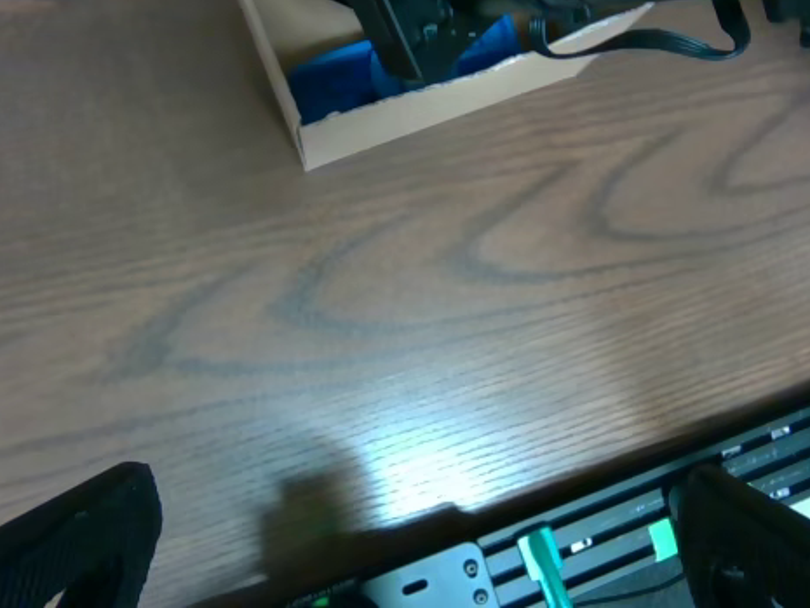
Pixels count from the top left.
The camera sees the box at pixel (302, 25) at a depth of 35 cm.
The off-center distance of the box at pixel (302, 25) from the gripper centerline is 7 cm left.
